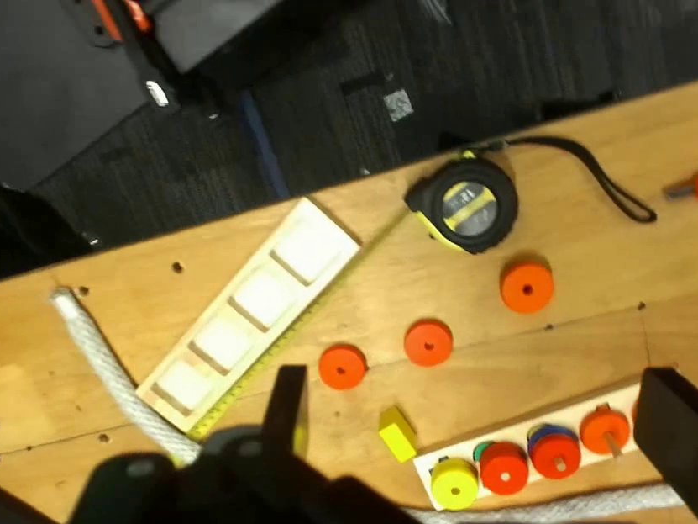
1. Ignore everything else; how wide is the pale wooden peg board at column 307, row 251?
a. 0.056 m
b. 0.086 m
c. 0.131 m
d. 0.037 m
a
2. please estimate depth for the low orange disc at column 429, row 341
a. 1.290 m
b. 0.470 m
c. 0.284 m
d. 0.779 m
b
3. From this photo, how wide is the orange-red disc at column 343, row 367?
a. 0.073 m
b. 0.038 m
b
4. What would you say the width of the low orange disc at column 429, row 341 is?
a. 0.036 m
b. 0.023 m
a
